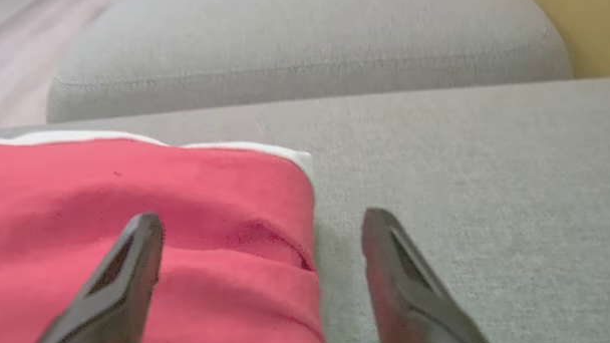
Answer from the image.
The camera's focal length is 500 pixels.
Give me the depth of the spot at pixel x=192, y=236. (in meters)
Roughly 0.155 meters
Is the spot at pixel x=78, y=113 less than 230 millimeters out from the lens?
No
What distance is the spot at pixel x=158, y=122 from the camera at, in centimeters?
Roughly 33.2 centimeters
